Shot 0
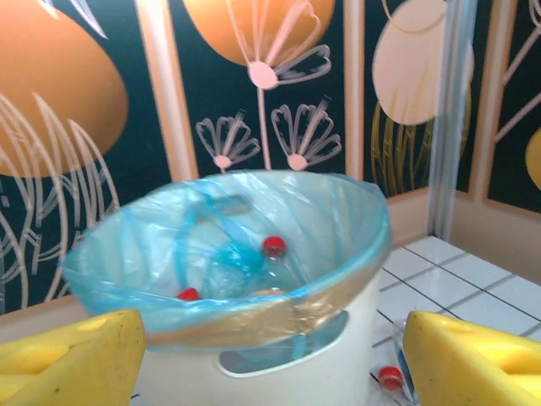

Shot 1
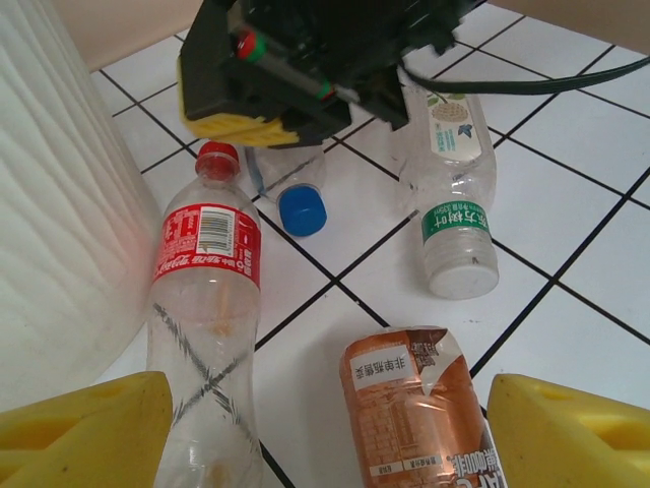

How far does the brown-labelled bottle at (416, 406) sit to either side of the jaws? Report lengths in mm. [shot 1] right: 37
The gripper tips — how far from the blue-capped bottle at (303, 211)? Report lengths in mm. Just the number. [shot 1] 176
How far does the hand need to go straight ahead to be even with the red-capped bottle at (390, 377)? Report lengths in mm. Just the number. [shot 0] 212
